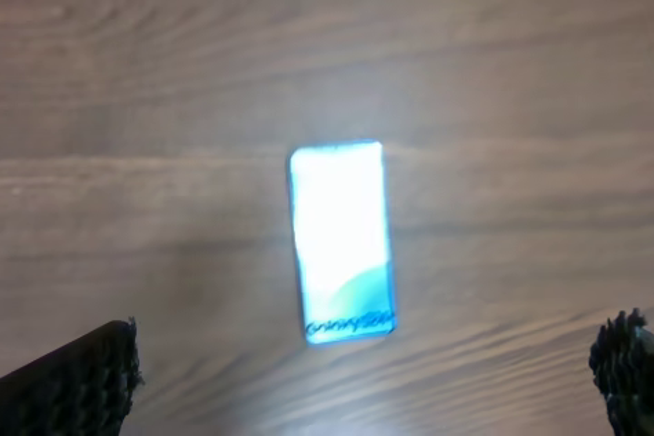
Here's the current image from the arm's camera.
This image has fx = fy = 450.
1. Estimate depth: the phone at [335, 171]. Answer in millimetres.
377
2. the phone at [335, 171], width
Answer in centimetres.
7.8
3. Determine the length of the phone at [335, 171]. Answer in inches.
6.4
